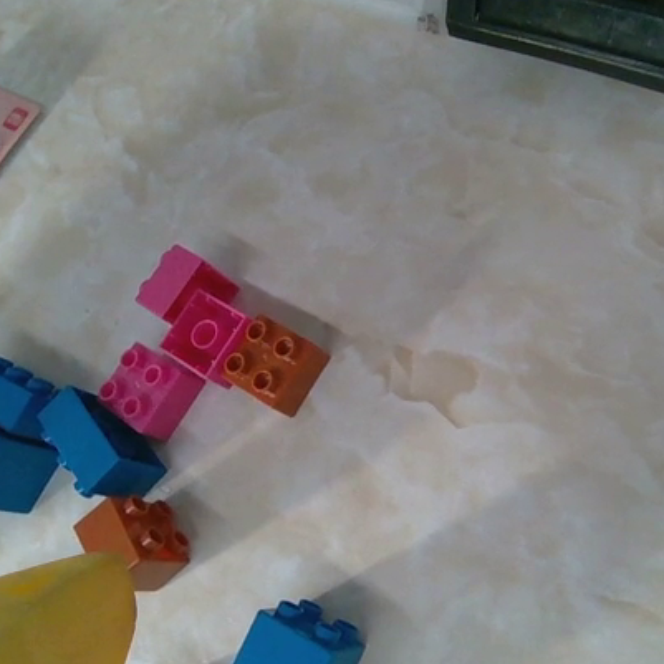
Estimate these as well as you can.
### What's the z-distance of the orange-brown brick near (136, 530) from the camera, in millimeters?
253

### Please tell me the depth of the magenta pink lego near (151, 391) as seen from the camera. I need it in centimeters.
28.2

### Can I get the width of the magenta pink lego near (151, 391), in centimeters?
3.6

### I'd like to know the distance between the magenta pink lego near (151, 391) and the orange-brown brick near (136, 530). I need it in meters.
0.060

